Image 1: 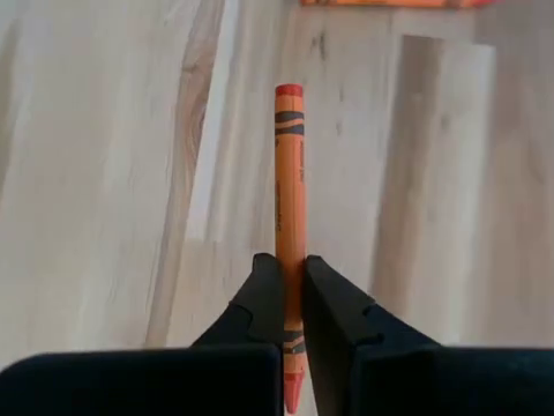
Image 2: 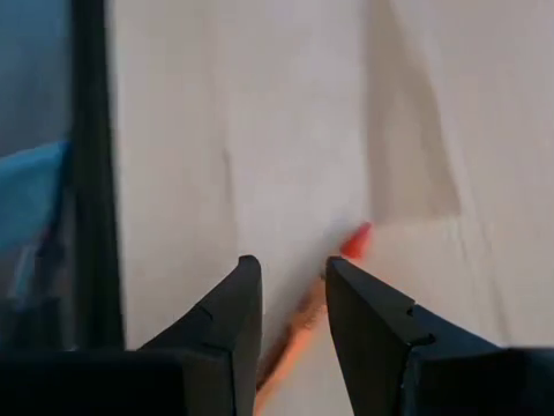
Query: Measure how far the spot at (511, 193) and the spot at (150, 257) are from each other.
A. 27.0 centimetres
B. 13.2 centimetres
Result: B. 13.2 centimetres
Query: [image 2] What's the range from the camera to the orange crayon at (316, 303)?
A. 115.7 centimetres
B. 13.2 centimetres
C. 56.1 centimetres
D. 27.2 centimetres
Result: B. 13.2 centimetres
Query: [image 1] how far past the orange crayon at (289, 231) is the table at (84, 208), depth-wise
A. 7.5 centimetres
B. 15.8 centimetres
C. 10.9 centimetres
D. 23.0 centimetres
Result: A. 7.5 centimetres
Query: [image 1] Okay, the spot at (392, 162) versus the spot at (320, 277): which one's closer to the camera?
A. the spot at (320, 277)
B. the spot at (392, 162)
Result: A. the spot at (320, 277)
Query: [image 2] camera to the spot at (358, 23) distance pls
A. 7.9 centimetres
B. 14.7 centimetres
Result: B. 14.7 centimetres
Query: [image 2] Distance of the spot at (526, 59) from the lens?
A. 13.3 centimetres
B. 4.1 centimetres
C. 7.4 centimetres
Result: A. 13.3 centimetres
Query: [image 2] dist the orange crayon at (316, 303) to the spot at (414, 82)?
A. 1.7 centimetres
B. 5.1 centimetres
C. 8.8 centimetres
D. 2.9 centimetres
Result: C. 8.8 centimetres
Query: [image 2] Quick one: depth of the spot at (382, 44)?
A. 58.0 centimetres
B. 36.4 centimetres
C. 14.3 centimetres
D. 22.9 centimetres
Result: C. 14.3 centimetres
